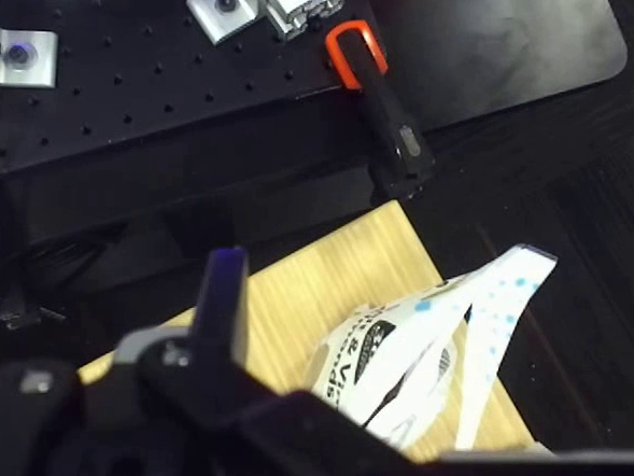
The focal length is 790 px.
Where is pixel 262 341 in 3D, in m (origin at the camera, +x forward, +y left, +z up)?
(0.507, 0.035, -0.065)

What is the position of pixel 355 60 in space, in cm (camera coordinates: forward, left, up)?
(47.1, -2.3, 10.7)

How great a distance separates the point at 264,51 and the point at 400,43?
0.089m

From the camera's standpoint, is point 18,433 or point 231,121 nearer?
point 18,433

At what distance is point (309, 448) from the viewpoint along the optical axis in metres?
0.090

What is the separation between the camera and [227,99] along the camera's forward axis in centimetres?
48.0

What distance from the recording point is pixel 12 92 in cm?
47.1

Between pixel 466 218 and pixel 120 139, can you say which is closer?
pixel 120 139

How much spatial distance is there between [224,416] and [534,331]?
123.7 cm

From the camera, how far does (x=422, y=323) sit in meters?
0.354

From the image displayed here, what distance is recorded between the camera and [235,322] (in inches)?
5.10

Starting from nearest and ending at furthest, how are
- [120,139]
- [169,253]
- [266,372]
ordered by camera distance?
1. [120,139]
2. [266,372]
3. [169,253]

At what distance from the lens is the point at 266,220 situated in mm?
1166

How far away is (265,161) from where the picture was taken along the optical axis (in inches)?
19.21

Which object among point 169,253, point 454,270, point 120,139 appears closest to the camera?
point 120,139

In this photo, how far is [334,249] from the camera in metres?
0.516

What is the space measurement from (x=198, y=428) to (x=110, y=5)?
17.02 inches

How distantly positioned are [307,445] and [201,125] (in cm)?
41.0

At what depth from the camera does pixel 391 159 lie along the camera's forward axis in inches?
19.10

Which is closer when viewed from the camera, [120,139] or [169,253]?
[120,139]

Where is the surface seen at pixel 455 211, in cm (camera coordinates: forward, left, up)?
(129.1, -22.7, 4.4)

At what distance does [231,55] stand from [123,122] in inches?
3.07

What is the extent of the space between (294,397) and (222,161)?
398mm
